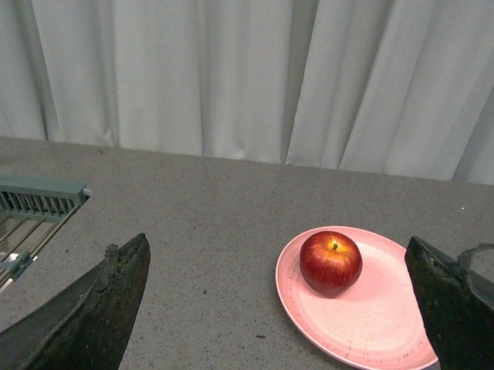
The gripper's remaining advance to be level with the apple is 21 centimeters.
In tool coordinates, the vertical delta from the gripper's pointing axis to the apple is 19 centimeters down.
With respect to the gripper tips, the lateral displacement of the apple is 9 centimeters right.
